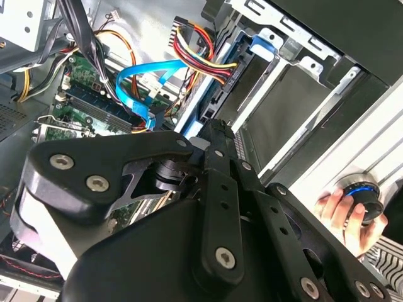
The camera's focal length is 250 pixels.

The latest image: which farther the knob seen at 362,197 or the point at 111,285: the knob seen at 362,197
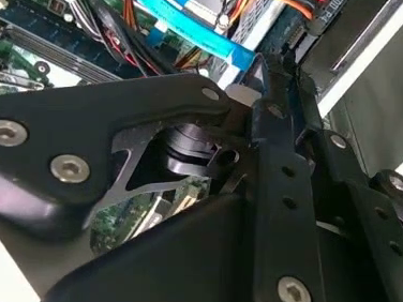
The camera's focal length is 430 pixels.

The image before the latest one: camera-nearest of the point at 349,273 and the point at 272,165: the point at 349,273
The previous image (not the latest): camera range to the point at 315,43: 15.5 cm
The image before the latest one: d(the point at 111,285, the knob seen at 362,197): 44.0 cm
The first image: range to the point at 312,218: 10.6 cm
